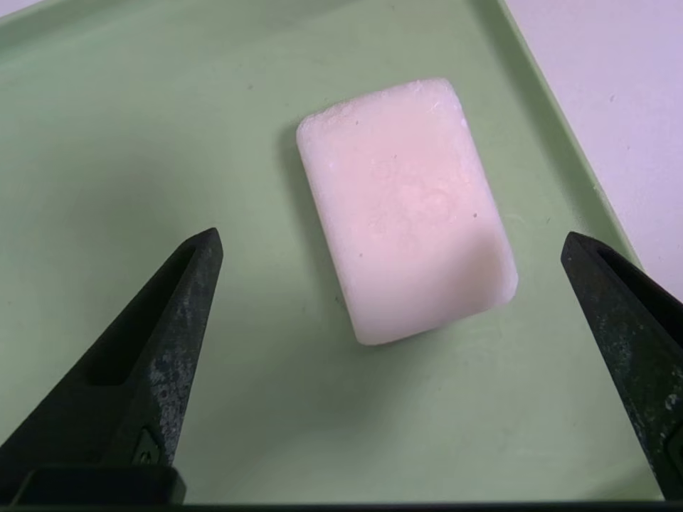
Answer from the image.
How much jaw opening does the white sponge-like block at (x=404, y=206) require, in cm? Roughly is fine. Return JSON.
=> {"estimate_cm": 6}
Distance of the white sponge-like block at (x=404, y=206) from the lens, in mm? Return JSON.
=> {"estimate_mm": 153}
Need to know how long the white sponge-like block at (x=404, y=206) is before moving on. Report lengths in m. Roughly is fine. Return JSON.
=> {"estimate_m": 0.08}
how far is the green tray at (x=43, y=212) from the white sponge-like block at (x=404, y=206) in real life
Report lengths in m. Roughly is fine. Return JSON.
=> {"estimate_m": 0.14}
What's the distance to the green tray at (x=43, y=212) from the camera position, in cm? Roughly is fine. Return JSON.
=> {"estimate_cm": 18}
